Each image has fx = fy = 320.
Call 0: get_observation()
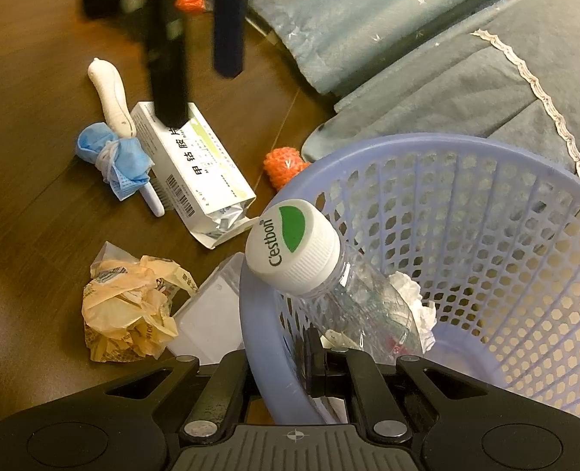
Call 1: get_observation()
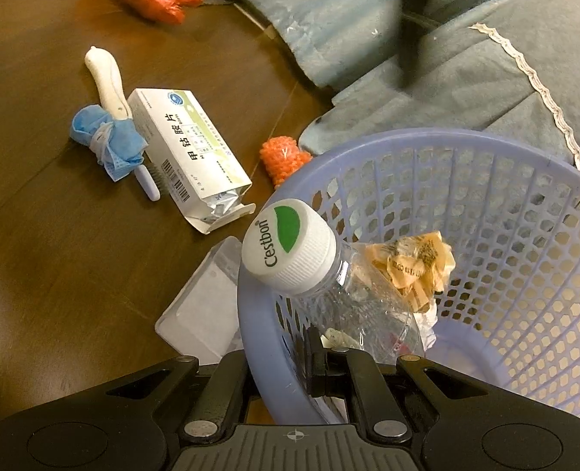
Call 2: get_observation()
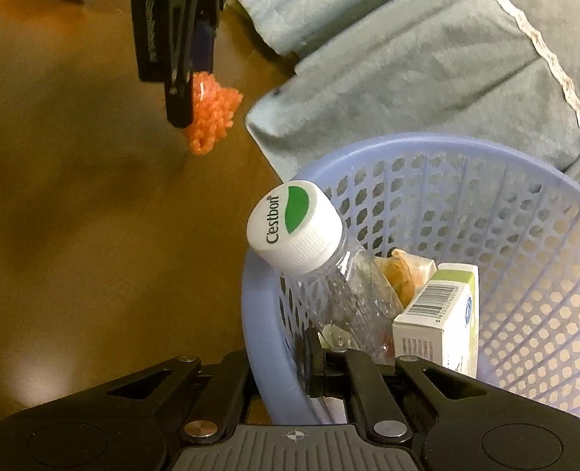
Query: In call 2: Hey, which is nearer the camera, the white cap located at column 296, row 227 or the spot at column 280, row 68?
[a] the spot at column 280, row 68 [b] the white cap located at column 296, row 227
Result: b
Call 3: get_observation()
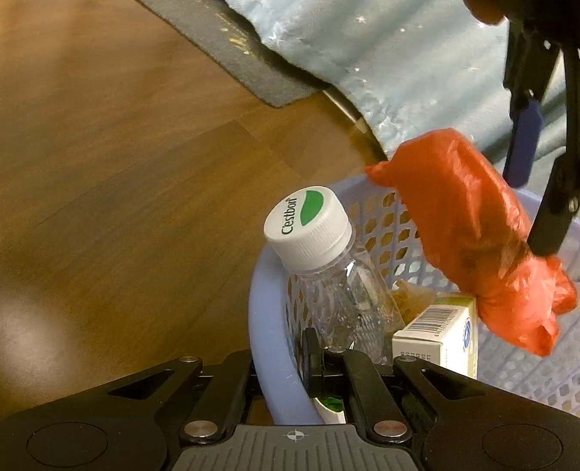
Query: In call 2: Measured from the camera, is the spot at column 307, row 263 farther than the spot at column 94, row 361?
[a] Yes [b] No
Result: b
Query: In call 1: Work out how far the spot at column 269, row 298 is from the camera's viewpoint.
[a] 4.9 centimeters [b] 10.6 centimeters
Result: b
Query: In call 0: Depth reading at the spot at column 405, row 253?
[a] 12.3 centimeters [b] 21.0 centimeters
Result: b
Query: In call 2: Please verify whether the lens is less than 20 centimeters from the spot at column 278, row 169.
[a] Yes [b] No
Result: b
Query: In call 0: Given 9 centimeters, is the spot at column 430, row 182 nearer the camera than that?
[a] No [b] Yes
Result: a
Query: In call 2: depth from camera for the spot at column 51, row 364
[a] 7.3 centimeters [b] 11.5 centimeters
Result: b
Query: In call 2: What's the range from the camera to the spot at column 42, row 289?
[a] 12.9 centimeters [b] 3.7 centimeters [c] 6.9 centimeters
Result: a
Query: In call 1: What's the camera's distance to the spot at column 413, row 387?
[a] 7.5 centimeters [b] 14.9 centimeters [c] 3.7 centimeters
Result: a
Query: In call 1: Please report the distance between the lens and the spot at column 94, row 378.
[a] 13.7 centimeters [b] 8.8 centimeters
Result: a
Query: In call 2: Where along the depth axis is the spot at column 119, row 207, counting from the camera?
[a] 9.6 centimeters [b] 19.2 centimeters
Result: b
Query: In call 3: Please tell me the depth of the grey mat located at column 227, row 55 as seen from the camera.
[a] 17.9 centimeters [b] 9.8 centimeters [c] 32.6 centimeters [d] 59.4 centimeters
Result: d
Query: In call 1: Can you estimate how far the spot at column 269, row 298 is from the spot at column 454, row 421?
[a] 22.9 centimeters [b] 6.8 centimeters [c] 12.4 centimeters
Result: b
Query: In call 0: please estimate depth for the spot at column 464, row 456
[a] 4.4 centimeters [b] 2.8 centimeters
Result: a
